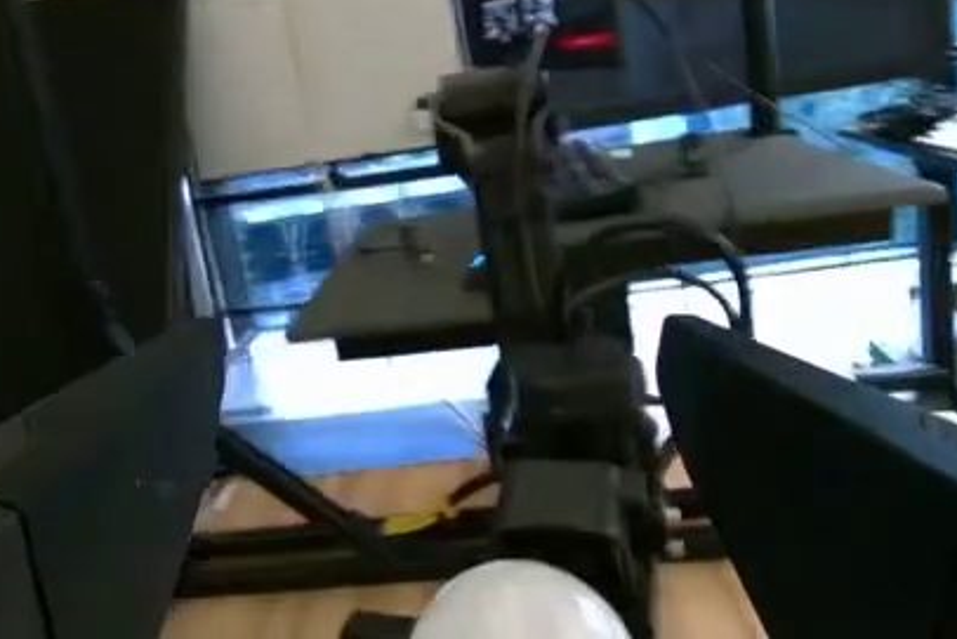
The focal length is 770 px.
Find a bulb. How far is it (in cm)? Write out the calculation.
Pixel: (515, 600)
Opposite edges: (434, 600), (604, 600)
Size in pixels = 604 - 434 = 170 px
Physical size ≈ 4.3 cm
Depth = focal length * physical size / size in pixels = 770 * 4.3 / 170 = 19.5 cm
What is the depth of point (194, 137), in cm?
308.2
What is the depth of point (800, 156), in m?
1.091
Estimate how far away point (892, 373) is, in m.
2.225
